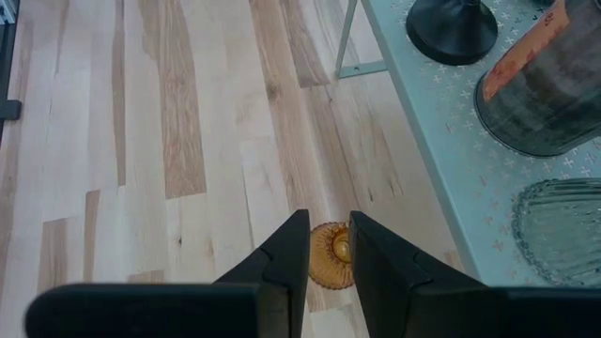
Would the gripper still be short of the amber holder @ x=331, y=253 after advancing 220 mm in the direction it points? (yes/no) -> no
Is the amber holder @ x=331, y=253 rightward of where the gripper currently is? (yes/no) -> yes
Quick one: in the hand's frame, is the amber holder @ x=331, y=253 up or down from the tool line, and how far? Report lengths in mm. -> 93 down
